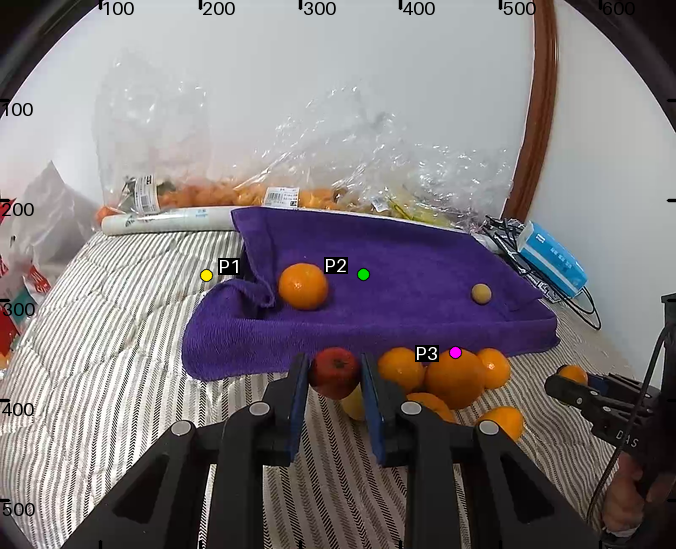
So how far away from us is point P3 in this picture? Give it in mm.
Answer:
Roughly 161 mm.
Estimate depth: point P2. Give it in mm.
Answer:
Roughly 280 mm.
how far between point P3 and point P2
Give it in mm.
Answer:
Roughly 144 mm.
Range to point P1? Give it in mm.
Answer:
Roughly 244 mm.
